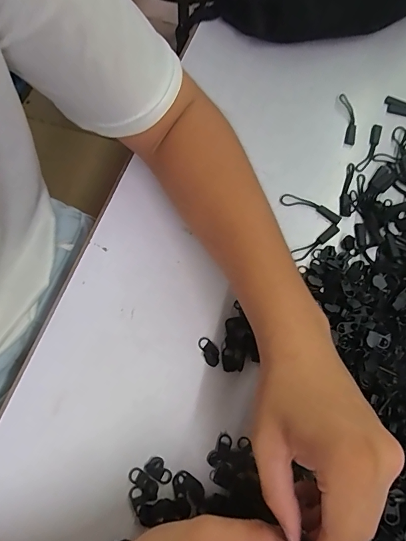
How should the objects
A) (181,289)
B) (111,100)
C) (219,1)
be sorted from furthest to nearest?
1. (219,1)
2. (181,289)
3. (111,100)

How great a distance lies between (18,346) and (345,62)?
18.71 inches

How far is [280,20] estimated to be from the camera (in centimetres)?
40.0

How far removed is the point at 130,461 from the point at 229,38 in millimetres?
450

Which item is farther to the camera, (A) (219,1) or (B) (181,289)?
(A) (219,1)

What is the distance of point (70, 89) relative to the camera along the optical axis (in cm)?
24.3

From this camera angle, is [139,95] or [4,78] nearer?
[4,78]

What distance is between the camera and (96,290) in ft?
1.092

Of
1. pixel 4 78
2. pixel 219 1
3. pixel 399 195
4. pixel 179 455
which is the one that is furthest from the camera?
pixel 219 1

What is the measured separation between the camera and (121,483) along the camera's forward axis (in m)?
0.282

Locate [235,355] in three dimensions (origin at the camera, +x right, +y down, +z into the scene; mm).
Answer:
(28, 72, 317)

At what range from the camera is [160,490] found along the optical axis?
0.924ft

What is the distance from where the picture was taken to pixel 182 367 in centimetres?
31.3

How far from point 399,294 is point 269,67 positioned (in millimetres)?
284

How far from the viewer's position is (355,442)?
0.179 m

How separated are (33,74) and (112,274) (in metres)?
0.164

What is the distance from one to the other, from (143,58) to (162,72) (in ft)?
0.055

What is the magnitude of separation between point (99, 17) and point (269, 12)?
0.834 ft

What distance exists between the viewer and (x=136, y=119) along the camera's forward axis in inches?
10.62

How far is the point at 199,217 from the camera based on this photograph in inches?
11.38

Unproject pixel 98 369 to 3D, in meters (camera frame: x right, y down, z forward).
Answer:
(-0.086, 0.082, 0.308)

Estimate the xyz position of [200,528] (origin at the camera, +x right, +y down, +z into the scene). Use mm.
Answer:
(-2, 144, 209)

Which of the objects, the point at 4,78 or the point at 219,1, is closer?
the point at 4,78
